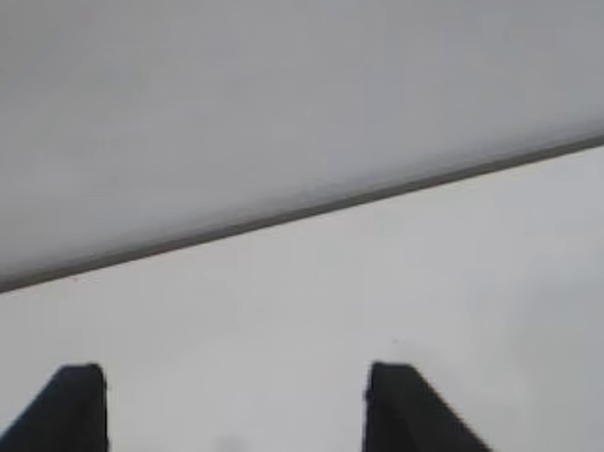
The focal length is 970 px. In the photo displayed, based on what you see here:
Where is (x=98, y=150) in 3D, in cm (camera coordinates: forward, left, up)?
(26.2, 5.6, 2.1)

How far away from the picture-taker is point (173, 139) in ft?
0.879

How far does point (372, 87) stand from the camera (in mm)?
275

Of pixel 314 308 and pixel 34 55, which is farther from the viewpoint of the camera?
pixel 314 308

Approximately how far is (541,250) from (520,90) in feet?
0.165

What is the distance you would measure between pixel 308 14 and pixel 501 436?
0.136m

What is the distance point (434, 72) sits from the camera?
0.278 m

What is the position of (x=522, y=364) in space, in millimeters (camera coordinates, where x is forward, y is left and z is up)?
(296, -65, -41)

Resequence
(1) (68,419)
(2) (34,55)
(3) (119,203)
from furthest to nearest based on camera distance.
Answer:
1. (3) (119,203)
2. (2) (34,55)
3. (1) (68,419)

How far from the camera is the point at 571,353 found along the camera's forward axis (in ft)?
0.978

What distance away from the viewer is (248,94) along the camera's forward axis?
0.260m

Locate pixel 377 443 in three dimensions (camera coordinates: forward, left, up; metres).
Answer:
(0.113, -0.009, -0.025)

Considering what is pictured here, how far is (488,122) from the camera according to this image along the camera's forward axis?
1.035 feet

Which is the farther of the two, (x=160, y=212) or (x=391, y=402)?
(x=160, y=212)

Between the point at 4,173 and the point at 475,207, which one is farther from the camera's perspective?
the point at 475,207

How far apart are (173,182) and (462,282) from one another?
94mm

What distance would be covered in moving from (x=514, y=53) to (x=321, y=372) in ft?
0.355

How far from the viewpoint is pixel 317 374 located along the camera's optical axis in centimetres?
28.9

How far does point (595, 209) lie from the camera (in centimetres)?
31.7

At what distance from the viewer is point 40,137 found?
0.815ft

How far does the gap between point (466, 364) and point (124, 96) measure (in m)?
0.130

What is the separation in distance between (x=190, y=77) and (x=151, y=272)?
0.076 metres

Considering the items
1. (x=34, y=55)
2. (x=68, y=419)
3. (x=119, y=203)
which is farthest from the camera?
(x=119, y=203)
